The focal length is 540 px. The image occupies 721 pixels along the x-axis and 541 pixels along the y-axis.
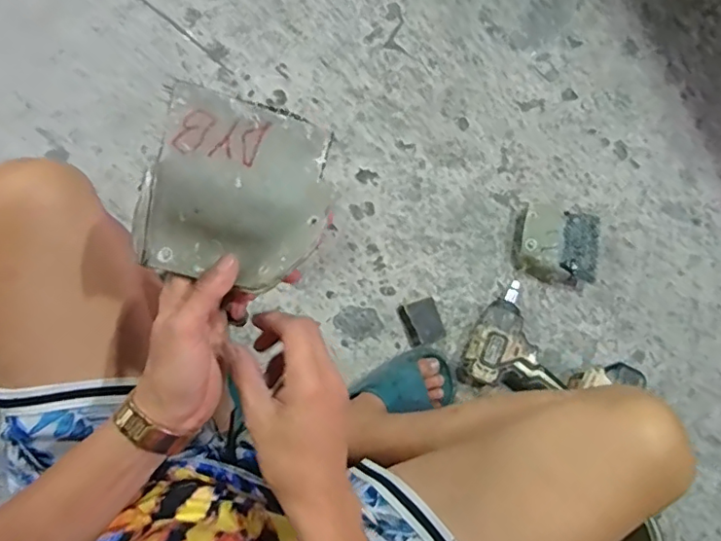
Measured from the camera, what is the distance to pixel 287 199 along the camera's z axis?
0.363 metres

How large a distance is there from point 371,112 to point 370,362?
429 mm

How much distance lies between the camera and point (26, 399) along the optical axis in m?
0.450

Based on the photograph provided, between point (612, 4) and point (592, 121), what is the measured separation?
0.231 meters

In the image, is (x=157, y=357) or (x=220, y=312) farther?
(x=220, y=312)

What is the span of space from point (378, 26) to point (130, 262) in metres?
0.706

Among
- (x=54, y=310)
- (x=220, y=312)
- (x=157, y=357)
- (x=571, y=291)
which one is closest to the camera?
(x=157, y=357)

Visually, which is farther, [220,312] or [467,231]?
[467,231]

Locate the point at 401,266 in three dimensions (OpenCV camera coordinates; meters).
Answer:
(0.067, -0.007, 0.894)

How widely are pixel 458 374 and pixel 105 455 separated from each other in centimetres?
59.6

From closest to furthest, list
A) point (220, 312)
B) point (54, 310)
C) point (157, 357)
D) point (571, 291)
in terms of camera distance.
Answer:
point (157, 357) < point (220, 312) < point (54, 310) < point (571, 291)

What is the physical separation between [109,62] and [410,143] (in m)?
0.558

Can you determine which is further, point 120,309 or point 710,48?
point 710,48

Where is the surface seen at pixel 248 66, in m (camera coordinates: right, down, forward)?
(-0.198, -0.360, 0.963)

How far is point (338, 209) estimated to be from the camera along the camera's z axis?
0.907m

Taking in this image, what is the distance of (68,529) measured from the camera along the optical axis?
14.24 inches

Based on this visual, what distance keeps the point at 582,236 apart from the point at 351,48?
1.692 ft

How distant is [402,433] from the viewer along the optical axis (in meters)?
0.648

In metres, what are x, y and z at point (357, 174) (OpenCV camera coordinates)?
(-0.005, -0.163, 0.924)

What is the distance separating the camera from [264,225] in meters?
0.363

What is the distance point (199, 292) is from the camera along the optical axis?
1.173ft

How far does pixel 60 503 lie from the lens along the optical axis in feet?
1.167

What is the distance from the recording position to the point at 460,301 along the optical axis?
88.8 centimetres
